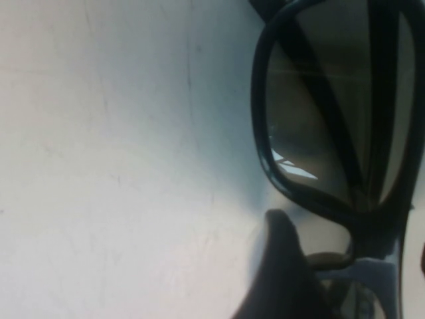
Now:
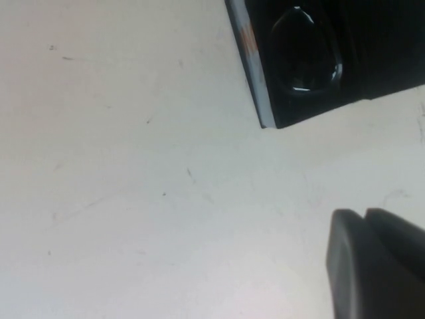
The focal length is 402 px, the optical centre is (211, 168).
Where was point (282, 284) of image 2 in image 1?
[103, 143]
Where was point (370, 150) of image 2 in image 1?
out of view
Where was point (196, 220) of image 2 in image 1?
out of view
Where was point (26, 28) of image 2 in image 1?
out of view
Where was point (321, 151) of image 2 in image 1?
out of view
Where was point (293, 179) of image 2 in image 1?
out of view
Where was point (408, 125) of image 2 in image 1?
out of view
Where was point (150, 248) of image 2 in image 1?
out of view
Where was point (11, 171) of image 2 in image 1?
out of view
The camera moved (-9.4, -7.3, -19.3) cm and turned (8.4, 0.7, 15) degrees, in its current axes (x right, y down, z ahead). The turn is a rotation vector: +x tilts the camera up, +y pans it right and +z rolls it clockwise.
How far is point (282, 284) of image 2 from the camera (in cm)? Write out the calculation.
Match in image 1: (103, 143)
Lens distortion: small
With the camera's turn undone = (103, 143) rotated by (-8.4, -0.7, -15) degrees = (102, 231)
Disparity in x = 102 − 282 = -180 px
Pixels from centre = 102 − 211 = -109 px
Depth = (focal length × move right − pixels from centre × move ahead) ÷ disparity = (402 × (-9.4) − (-109) × (-19.3)) ÷ (-180) = (-3778.8 − 2103.7) ÷ (-180) = -5882.5 ÷ (-180) = 32.7 cm
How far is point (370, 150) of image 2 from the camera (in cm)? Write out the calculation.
Match in image 1: out of view, so can't triangulate
Estimated depth ≈ 32.0 cm
